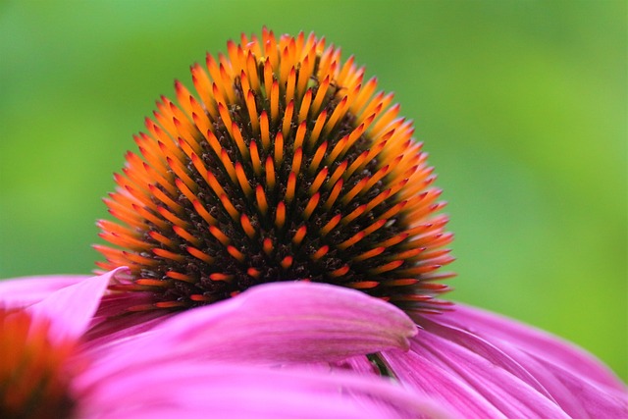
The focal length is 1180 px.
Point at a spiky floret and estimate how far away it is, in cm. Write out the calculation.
Position in the image: (279, 185)
Endpoints: (117, 183), (438, 191)
Apparent span = √((438 - 117)² + (191 - 183)²) = 321 px
Physical span ≈ 3.2 cm
Distance = focal length × physical span / apparent span = 1180 × 3.2 / 321 = 11.8 cm
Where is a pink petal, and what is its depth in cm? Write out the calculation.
Position in the image: (275, 329)
Endpoints: (92, 355), (407, 317)
Apparent span = √((407 - 92)² + (355 - 317)²) = 317 px
Physical span ≈ 2.5 cm
Distance = focal length × physical span / apparent span = 1180 × 2.5 / 317 = 9.3 cm
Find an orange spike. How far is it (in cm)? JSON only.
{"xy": [251, 110], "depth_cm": 12.0}
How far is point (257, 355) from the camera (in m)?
0.092
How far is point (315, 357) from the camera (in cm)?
9.5
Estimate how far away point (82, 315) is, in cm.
9.7
